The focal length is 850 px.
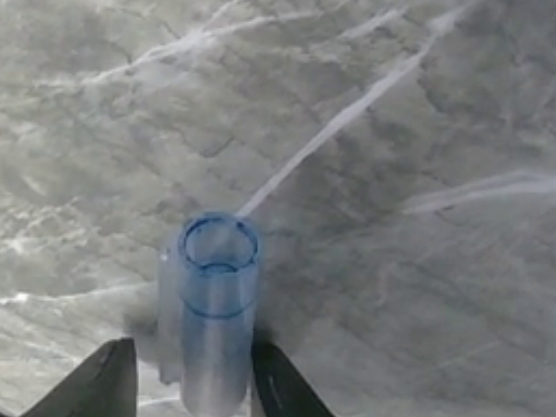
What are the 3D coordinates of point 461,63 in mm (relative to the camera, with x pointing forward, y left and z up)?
(102, -21, 17)

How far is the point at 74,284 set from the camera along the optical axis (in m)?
0.141

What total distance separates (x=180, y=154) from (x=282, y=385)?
0.035m

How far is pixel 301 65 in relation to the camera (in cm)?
10.5

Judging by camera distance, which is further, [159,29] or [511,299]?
[511,299]

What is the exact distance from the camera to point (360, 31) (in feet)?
0.329

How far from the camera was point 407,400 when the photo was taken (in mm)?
152

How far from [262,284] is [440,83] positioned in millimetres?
46

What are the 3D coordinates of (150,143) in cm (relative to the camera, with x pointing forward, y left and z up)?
(11.6, 1.8, 0.9)

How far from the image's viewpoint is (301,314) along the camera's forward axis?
0.139 meters

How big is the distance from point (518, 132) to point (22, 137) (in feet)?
0.218

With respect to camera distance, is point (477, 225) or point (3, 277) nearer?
point (477, 225)

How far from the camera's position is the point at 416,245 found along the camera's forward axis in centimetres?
12.4

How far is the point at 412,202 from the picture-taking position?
0.118 metres

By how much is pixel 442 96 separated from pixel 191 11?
3.2cm

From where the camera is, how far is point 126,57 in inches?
4.21

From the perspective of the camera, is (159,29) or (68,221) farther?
(68,221)

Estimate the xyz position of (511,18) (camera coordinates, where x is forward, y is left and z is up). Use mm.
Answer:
(97, -26, 21)

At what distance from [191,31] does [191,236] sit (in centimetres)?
3.6

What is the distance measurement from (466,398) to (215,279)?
0.051 metres

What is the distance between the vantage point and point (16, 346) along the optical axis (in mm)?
157
